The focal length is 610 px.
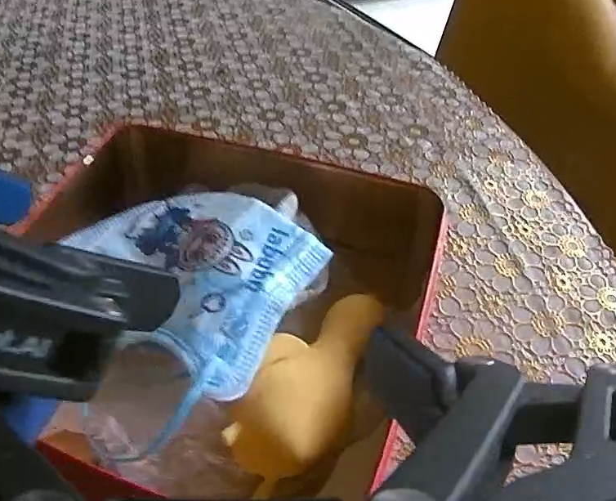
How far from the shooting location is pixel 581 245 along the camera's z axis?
350mm

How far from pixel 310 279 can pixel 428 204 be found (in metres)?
0.072

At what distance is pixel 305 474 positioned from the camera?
213 millimetres

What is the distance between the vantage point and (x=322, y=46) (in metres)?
0.516

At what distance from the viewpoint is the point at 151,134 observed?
31.2 centimetres

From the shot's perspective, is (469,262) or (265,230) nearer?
(265,230)

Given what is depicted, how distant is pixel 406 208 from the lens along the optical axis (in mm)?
293

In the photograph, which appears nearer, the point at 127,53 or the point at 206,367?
the point at 206,367

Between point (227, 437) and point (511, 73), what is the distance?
25.05 inches

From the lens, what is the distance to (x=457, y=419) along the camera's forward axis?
81mm

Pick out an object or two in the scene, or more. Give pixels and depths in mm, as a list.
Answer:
- yellow soft toy (305,391): 222 mm

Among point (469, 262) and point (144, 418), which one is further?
point (469, 262)

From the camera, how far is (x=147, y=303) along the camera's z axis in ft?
0.517

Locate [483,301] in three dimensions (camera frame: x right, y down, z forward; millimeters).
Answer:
(95, 28, 320)

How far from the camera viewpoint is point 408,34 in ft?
5.689

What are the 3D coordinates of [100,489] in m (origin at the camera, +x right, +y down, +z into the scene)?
(-0.064, 0.078, 0.177)

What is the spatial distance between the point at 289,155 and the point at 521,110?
50.1 centimetres

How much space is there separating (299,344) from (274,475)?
53 mm
